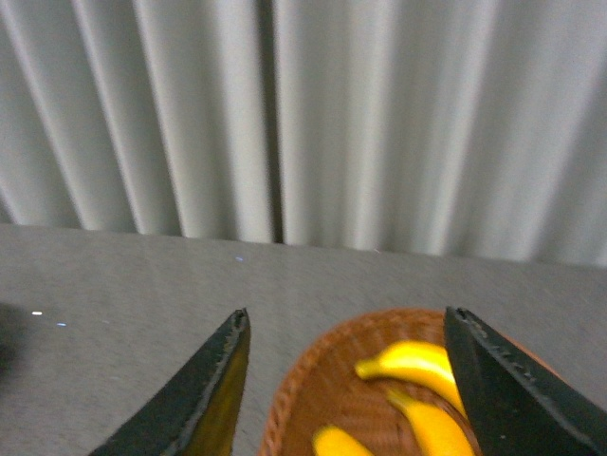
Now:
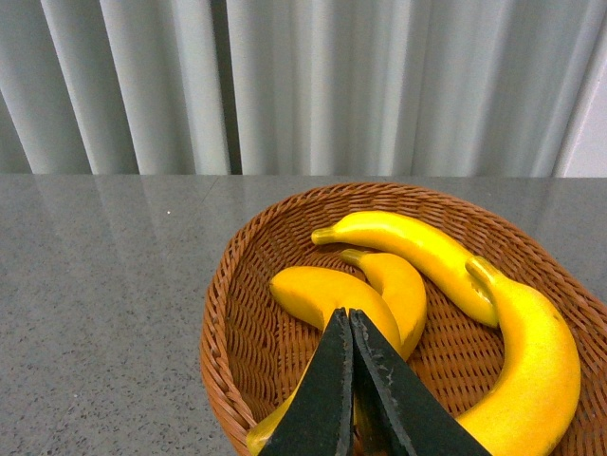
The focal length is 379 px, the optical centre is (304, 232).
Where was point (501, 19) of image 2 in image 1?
[580, 107]
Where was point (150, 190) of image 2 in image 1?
[193, 261]
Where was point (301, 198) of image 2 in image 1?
[347, 327]
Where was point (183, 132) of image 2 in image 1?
[227, 195]
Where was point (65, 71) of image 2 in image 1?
[116, 142]
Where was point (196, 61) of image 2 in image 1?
[244, 135]
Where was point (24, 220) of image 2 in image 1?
[74, 298]
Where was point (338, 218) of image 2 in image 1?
[384, 344]
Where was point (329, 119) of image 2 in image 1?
[378, 195]
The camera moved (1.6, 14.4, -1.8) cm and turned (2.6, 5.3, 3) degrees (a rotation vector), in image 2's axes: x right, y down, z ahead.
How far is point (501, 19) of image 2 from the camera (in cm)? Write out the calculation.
Same point in image 1: (580, 107)
Lens distortion: small
Corrected for the turn = (580, 107) rotated by (-2.6, -5.3, -3) degrees = (520, 120)
Parallax in y = 120 - 19 = 101 px
Pixels from centre = 120 - 232 = -112 px
Depth = (focal length × move down - pixels from centre × move ahead) / parallax = (379 × 14.4 - (-112) × (-1.8)) / 101 = (5457.6 - 201.6) / 101 = 5256 / 101 = 52.0 cm
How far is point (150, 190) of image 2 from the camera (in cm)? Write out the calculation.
Same point in image 1: (193, 261)
Lens distortion: small
Corrected for the turn = (193, 261) rotated by (-2.6, -5.3, -3) degrees = (155, 287)
Parallax in y = 287 - 190 = 97 px
Pixels from centre = 287 - 232 = 55 px
Depth = (focal length × move down - pixels from centre × move ahead) / parallax = (379 × 14.4 - 55 × (-1.8)) / 97 = (5457.6 - (-99)) / 97 = 5556.6 / 97 = 57.3 cm
